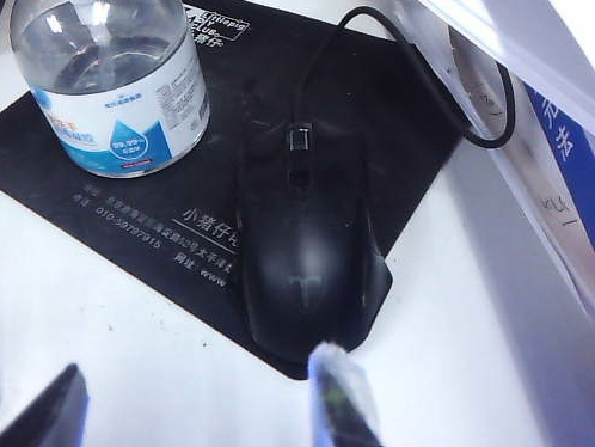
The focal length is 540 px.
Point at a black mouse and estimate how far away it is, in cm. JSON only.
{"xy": [314, 274], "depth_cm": 20.8}
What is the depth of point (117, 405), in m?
0.218
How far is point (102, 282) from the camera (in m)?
0.256
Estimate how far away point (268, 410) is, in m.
0.209
